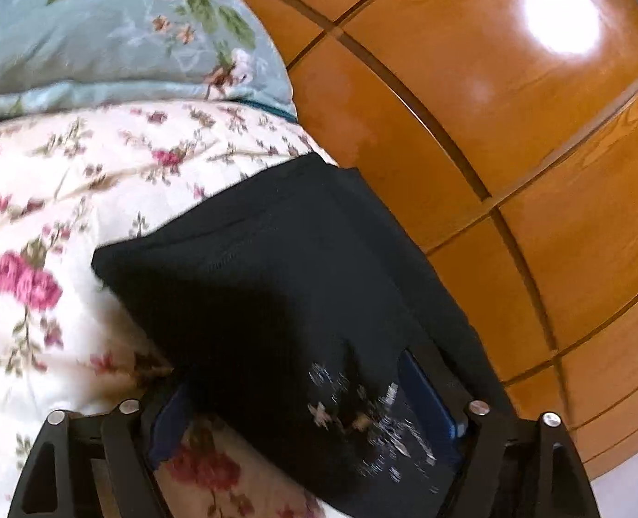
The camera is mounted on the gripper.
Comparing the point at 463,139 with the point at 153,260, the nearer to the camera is the point at 153,260.
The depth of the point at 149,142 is 13 centimeters.
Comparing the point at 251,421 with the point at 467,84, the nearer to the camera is the point at 251,421.
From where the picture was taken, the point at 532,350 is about 43 centimeters away.
